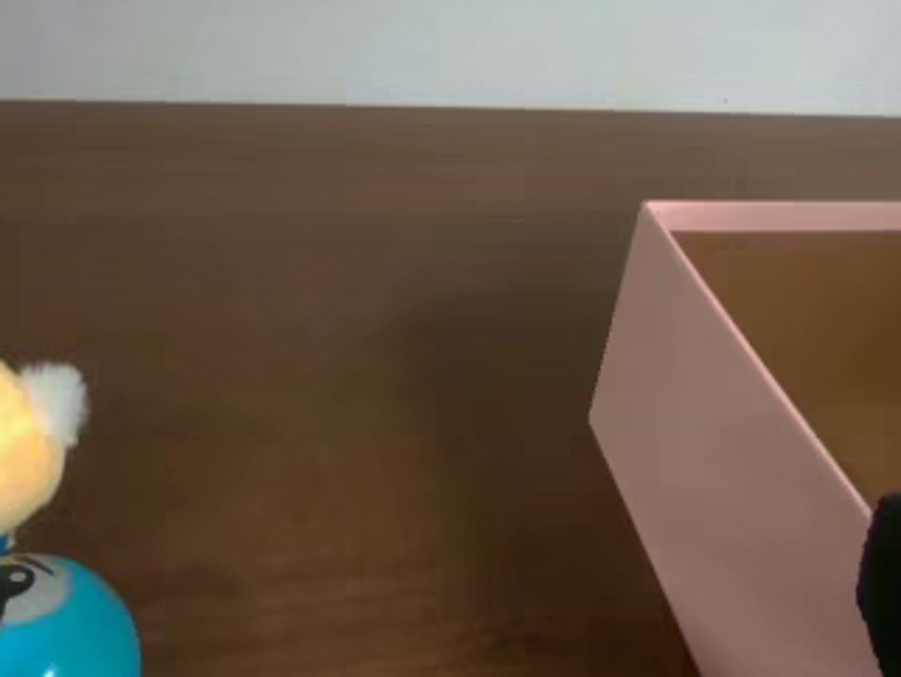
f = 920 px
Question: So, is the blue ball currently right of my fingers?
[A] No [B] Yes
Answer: [A] No

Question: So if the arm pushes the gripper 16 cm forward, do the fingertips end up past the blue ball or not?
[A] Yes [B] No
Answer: [A] Yes

